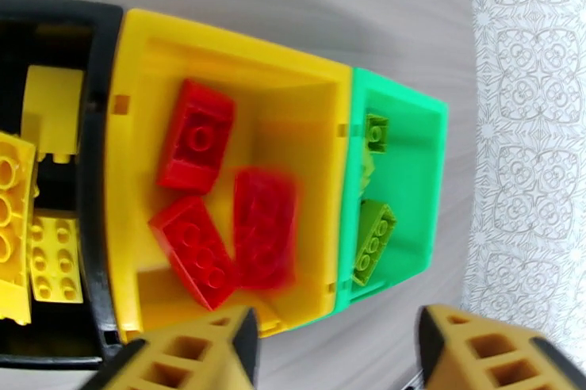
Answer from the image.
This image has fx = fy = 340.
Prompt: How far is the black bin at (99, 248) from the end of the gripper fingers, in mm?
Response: 85

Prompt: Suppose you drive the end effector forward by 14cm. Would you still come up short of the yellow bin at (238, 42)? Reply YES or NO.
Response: NO

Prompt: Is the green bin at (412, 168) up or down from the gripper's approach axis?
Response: down

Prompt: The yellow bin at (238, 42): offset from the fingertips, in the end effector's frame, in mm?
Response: 38 to the left, 71 up, 74 forward

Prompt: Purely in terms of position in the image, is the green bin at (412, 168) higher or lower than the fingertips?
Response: higher

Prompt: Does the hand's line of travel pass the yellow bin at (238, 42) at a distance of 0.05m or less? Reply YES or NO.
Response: NO

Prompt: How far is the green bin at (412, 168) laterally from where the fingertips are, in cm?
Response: 6.9 to the right

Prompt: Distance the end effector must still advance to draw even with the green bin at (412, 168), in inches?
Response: 7.2

